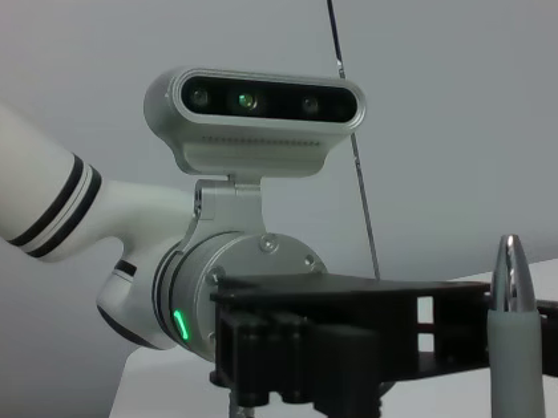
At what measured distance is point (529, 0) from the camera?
0.714 metres

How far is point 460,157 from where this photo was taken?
2.479 feet

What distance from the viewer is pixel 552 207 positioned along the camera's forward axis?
0.767 m

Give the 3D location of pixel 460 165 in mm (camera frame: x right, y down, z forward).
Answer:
(173, -42, 758)

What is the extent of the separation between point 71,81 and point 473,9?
367mm

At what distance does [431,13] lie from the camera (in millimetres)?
720

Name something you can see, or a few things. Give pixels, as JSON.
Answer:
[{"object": "pen", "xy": [516, 380]}]

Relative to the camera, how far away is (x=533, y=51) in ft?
2.380

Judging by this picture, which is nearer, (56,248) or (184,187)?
(56,248)

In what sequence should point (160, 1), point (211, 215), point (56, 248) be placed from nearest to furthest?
1. point (211, 215)
2. point (56, 248)
3. point (160, 1)

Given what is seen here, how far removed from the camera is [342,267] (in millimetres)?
792

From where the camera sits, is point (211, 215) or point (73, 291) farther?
point (73, 291)

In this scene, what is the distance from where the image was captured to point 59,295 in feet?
2.521

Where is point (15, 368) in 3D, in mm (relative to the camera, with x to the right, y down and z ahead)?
(-249, 151, 788)

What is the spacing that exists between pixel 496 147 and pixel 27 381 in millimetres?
498

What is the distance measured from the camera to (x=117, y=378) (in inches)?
31.10

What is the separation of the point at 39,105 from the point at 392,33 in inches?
12.78

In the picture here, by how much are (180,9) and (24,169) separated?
342 mm
